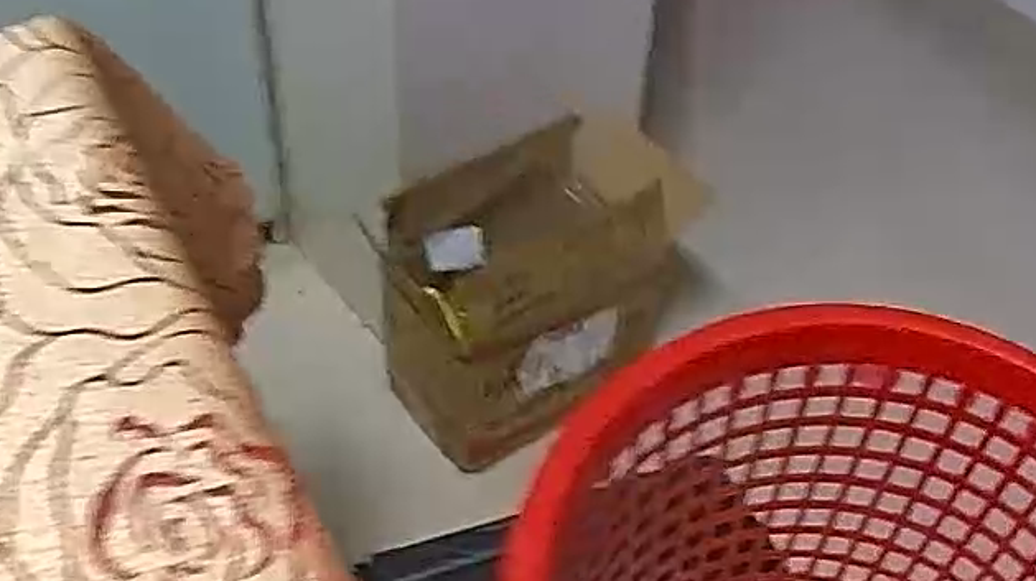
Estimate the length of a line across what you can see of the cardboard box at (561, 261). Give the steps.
Physical size ≈ 38.0 cm
Endpoints: (384, 363), (696, 185)
Size in the image = √((696 − 384)² + (363 − 185)²) = 359 px
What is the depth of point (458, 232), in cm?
103.0
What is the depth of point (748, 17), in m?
1.789
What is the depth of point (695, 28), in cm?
173.9
